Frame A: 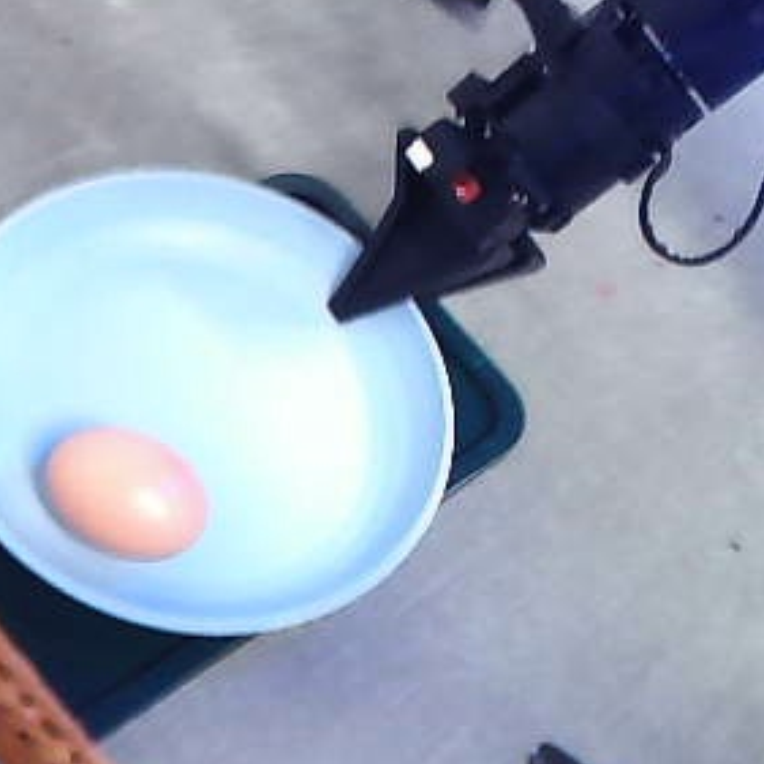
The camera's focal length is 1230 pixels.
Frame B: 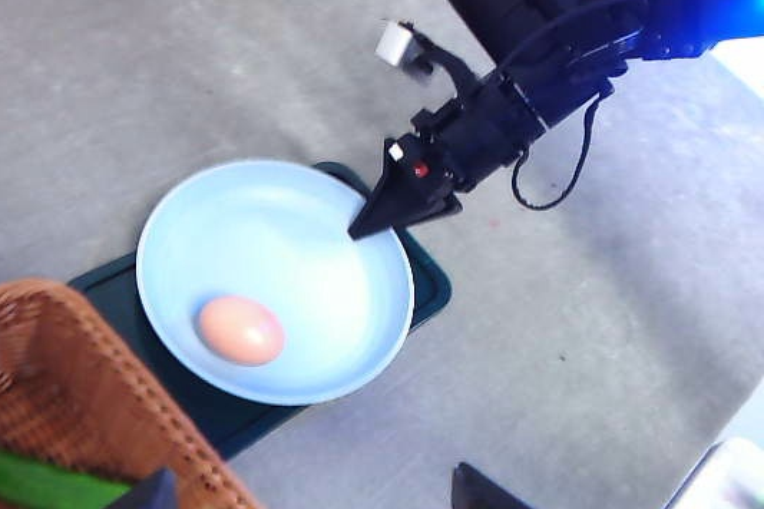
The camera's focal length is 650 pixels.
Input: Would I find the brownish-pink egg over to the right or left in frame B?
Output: left
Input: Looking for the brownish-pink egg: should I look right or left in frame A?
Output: left
